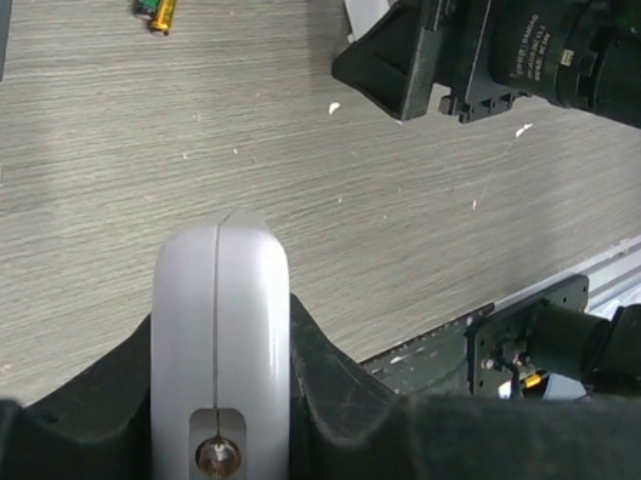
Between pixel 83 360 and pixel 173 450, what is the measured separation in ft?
0.91

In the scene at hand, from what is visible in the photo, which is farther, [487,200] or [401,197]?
[487,200]

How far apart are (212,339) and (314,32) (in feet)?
1.15

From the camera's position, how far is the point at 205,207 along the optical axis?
35.6cm

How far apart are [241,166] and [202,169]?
0.089ft

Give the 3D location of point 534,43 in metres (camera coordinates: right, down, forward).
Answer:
(0.102, -0.096, 0.312)

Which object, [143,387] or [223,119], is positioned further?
[223,119]

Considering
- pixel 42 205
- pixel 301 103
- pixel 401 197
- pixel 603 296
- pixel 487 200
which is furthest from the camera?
pixel 603 296

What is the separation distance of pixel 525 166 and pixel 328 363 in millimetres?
529

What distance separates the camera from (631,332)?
1.793ft

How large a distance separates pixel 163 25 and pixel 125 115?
50 millimetres

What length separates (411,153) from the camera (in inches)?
18.61

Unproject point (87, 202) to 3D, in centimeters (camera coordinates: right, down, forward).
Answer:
(-12.0, -2.0, 30.5)

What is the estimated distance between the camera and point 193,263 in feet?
0.24

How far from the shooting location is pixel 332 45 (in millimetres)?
400

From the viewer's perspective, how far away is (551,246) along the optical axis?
2.107 ft

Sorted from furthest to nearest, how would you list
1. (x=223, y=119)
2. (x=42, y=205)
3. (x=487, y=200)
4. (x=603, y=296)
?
1. (x=603, y=296)
2. (x=487, y=200)
3. (x=223, y=119)
4. (x=42, y=205)

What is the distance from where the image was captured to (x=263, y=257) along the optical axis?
0.07 meters

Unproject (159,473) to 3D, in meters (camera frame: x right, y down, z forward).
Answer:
(-0.017, 0.025, 0.065)

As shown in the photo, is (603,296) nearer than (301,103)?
No

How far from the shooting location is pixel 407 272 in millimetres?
494

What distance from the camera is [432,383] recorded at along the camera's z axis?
54.3 centimetres

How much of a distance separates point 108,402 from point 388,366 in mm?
438
